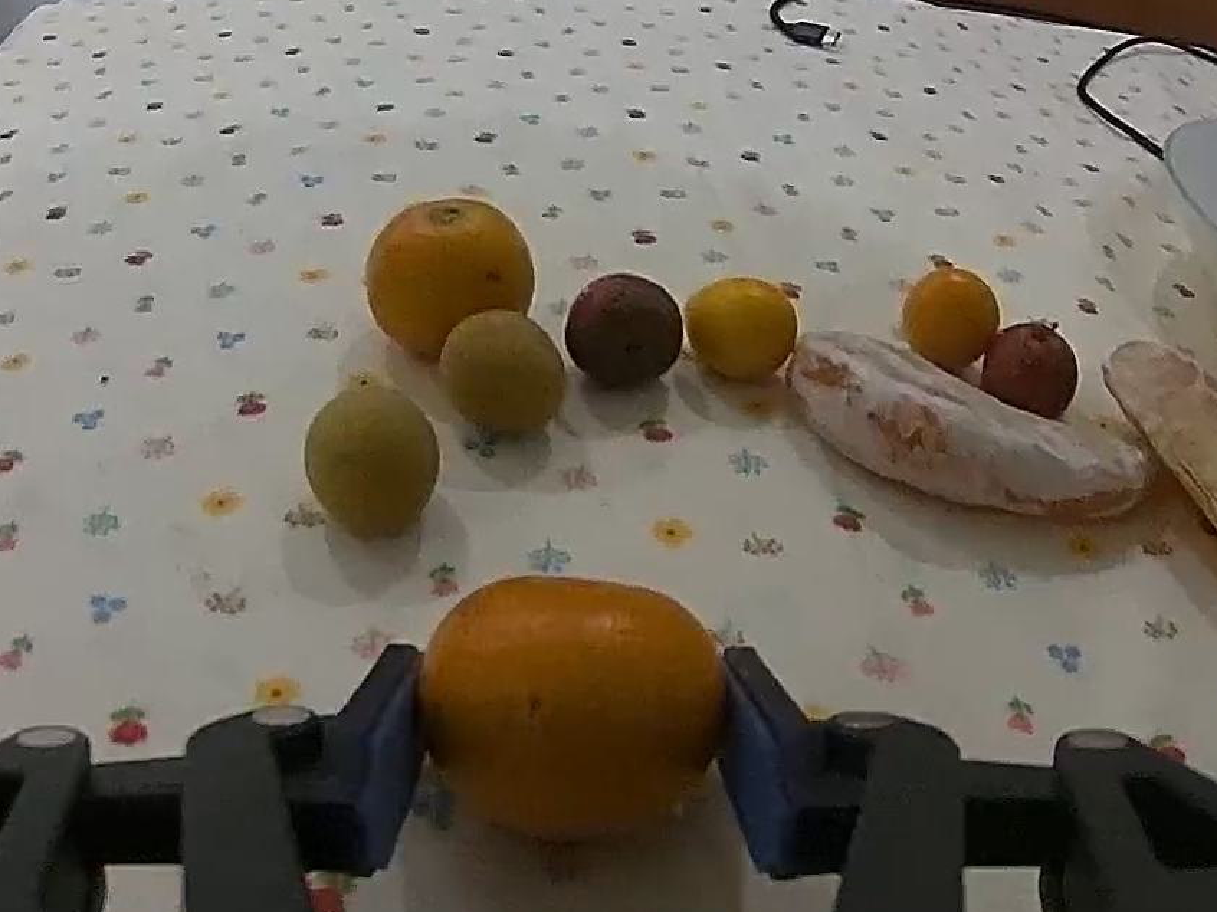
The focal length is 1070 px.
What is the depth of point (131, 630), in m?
0.179
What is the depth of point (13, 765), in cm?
8.6
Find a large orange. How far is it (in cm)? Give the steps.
Pixel: (448, 259)
Endpoints: (371, 311), (518, 230)
Apparent size = sqrt((518 - 371)^2 + (311 - 230)^2) = 168 px
Real size ≈ 3.8 cm
Depth = focal length * real size / apparent size = 1070 * 3.8 / 168 = 24.2 cm
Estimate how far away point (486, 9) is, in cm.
47.2
